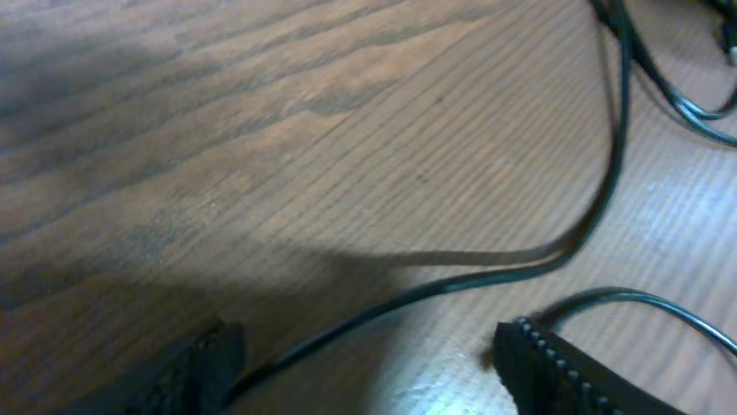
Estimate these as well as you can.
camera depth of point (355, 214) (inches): 5.1
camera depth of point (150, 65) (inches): 4.9
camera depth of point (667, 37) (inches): 9.0
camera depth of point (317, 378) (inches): 4.4
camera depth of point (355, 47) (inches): 6.0
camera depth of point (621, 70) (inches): 8.0
